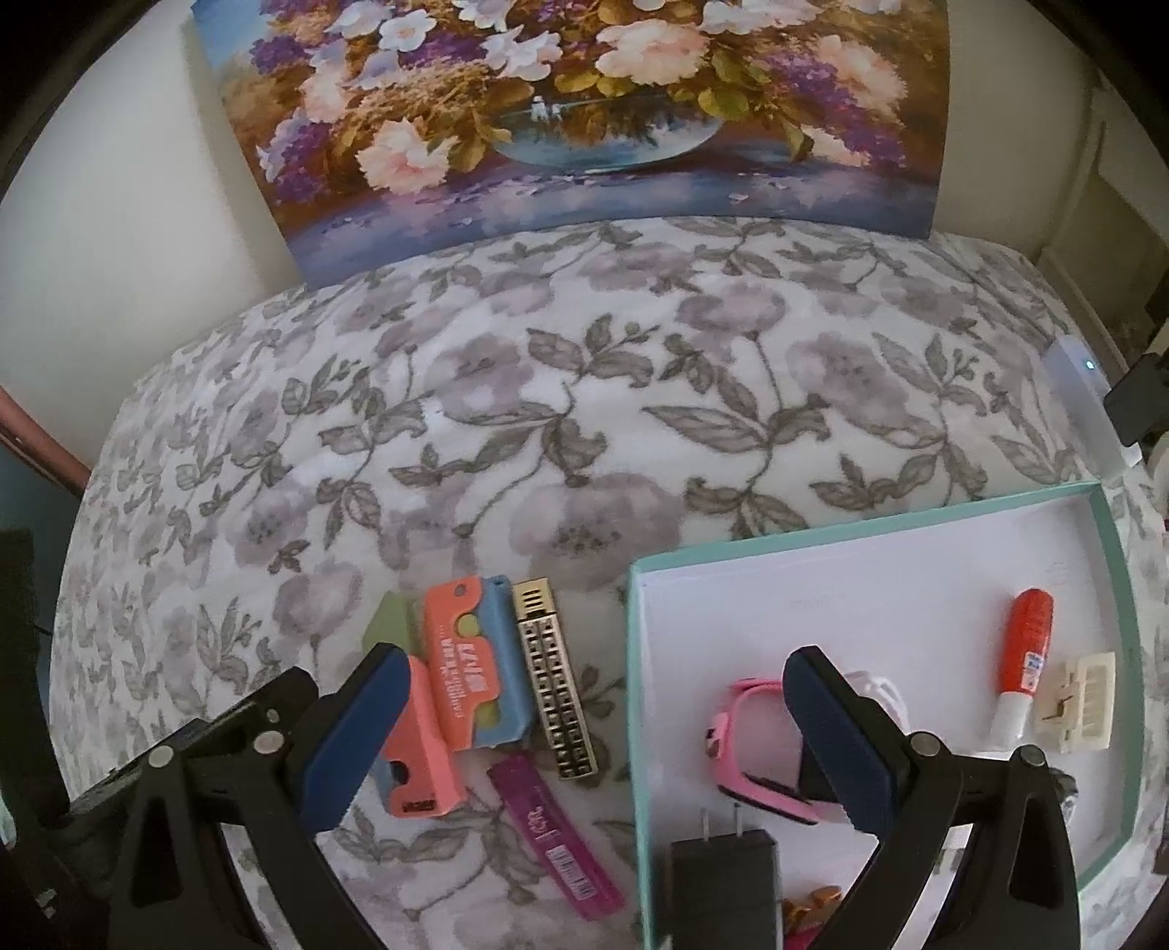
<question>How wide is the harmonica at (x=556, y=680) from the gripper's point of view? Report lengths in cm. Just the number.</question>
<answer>1.7</answer>
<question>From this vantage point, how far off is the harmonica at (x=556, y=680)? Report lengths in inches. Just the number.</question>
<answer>6.3</answer>
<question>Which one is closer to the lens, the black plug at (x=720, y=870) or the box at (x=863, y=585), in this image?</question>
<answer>black plug</answer>
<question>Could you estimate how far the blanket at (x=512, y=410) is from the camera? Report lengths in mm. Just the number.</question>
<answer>236</answer>
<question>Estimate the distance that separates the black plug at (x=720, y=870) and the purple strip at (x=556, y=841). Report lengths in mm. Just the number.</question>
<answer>65</answer>
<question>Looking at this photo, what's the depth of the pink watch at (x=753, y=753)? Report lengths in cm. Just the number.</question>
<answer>15.1</answer>
